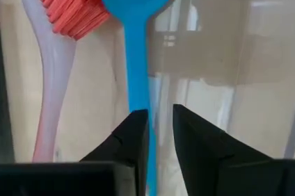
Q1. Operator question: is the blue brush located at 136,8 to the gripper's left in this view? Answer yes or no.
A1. yes

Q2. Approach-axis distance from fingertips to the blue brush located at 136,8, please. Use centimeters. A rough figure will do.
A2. 4 cm from the fingertips.

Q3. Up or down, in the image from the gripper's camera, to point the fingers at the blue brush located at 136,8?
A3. Move up in the image.

